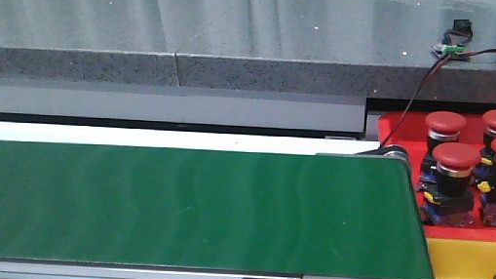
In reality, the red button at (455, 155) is 0.03 metres wide.
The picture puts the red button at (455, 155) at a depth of 0.38 metres.
